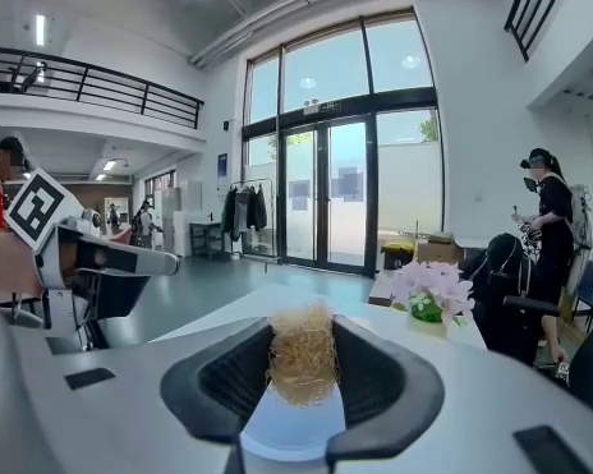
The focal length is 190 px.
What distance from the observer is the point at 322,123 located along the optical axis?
2.77 m

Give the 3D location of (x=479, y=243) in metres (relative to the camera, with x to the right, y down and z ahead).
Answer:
(1.835, 0.101, 1.483)

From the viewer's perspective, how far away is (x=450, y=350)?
322mm

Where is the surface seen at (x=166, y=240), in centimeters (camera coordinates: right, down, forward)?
(-324.7, 14.0, 435.3)

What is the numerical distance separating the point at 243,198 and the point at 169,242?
259.1cm

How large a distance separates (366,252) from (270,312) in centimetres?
239.1

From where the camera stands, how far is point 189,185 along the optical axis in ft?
12.73

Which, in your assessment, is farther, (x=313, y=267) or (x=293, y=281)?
(x=313, y=267)

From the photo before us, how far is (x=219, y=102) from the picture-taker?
346.3cm

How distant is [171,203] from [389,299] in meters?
4.73

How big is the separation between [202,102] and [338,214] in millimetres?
4095

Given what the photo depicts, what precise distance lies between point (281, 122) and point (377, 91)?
167.8 centimetres

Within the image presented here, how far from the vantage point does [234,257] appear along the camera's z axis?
3970 mm

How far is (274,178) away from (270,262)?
1535 millimetres

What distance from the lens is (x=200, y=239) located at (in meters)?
3.96

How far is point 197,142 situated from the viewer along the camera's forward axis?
3747 millimetres

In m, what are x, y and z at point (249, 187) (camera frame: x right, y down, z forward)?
(-0.824, -0.867, 3.259)

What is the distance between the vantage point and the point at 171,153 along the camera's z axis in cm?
432.9

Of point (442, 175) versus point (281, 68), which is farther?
point (281, 68)

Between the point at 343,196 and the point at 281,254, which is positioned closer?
the point at 343,196

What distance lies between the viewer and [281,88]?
117.59 inches
